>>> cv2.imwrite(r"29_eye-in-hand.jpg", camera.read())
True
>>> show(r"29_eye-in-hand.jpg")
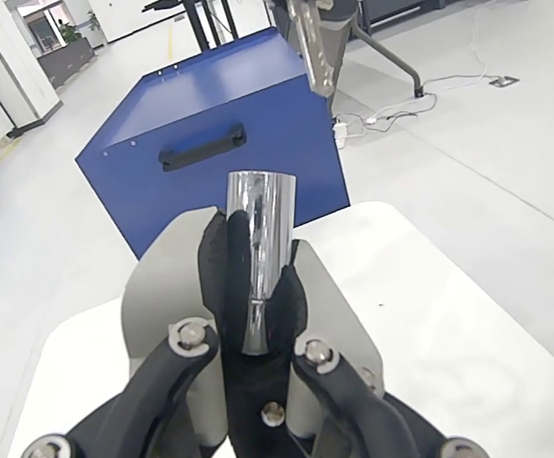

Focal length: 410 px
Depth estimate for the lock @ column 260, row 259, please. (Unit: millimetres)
about 112 mm

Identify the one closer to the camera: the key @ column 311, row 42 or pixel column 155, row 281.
pixel column 155, row 281

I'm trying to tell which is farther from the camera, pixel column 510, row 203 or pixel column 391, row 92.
pixel column 391, row 92

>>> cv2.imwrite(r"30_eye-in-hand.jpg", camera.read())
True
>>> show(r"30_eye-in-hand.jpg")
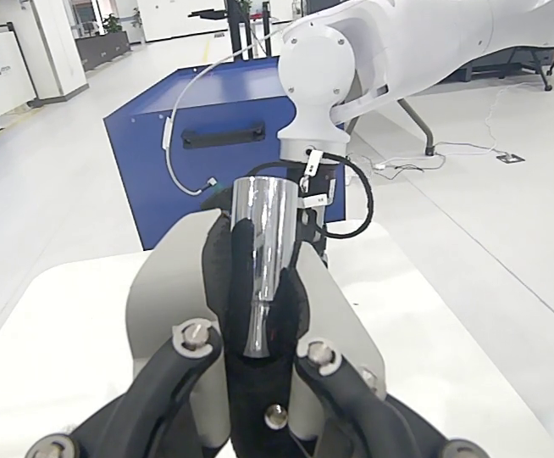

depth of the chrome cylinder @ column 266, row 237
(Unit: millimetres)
about 123 mm

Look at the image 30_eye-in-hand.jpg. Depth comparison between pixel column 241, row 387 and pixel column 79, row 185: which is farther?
pixel column 79, row 185

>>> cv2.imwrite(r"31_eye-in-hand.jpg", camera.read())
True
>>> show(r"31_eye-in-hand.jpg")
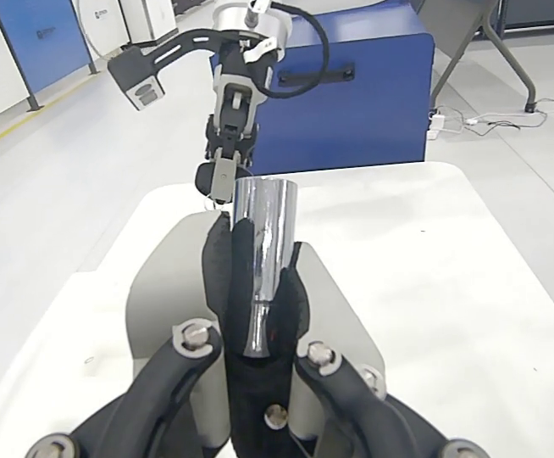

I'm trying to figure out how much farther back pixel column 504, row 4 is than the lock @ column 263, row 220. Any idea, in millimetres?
about 3706 mm

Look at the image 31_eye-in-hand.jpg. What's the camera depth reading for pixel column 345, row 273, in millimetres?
about 534 mm

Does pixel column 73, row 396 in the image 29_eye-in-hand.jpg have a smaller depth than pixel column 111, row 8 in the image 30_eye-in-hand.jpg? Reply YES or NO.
YES

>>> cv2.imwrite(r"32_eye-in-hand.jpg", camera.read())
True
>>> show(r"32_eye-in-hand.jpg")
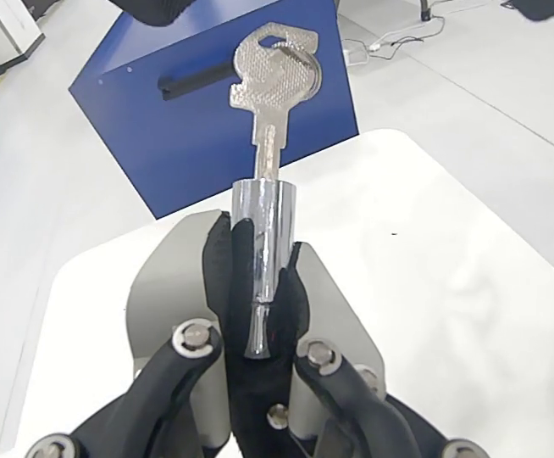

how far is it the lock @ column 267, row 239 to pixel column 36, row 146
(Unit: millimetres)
about 3403 mm

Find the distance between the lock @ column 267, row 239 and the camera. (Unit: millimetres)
about 115 mm

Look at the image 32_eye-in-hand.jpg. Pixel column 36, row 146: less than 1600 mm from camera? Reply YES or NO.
NO

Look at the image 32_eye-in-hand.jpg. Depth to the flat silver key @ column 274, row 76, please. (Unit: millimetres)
about 140 mm

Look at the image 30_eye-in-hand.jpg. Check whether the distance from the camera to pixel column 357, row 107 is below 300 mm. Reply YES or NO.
NO

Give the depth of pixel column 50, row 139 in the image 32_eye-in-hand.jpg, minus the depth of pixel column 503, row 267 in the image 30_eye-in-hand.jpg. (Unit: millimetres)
1367 mm

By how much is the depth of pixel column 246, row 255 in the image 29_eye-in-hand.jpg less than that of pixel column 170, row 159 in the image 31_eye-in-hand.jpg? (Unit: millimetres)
2420 mm

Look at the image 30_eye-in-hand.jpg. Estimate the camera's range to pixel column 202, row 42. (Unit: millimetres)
about 7080 mm

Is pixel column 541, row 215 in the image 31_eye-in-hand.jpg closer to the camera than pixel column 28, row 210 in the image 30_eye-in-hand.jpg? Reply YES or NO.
YES

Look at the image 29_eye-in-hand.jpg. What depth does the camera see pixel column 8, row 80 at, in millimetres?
about 5248 mm

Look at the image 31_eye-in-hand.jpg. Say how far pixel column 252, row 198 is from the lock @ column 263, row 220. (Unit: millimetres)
about 8 mm

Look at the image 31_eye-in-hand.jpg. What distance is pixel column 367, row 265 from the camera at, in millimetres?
about 544 mm

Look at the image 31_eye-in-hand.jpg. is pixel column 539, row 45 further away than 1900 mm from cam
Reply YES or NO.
YES

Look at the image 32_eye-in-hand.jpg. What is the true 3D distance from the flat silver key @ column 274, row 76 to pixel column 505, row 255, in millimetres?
about 367 mm

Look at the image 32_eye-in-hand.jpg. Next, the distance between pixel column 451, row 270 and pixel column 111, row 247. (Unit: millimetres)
about 505 mm

